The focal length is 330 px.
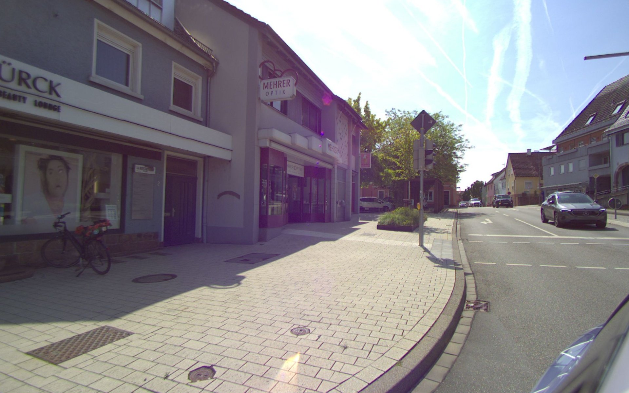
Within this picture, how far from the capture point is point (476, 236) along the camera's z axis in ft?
40.8

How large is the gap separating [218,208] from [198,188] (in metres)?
0.95

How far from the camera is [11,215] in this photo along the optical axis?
674 centimetres

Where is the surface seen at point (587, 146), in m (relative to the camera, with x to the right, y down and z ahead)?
(38.00, -6.11, 44.53)

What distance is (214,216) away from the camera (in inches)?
433

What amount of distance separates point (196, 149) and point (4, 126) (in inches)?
158

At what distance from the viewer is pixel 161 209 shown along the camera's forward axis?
370 inches

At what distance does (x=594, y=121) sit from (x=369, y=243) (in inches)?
2047

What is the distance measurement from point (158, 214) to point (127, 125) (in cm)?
290

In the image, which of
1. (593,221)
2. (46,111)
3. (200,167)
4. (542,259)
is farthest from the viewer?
(593,221)

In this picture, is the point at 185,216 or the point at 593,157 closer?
the point at 185,216

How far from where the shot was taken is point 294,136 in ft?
36.9

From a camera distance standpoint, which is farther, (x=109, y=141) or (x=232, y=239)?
(x=232, y=239)

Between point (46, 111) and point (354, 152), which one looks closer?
point (46, 111)

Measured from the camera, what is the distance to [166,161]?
390 inches

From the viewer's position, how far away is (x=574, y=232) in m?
13.0

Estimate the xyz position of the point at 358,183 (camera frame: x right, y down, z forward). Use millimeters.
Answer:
(2721, -508, 18434)

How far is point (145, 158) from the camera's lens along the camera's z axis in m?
8.89

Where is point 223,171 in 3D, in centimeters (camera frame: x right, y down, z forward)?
(-290, -68, 1087)

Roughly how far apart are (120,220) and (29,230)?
1902mm

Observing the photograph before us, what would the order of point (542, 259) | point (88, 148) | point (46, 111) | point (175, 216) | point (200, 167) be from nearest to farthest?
point (46, 111) < point (88, 148) < point (542, 259) < point (175, 216) < point (200, 167)

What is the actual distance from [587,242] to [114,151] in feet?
45.9

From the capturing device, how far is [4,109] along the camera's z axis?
17.6 ft
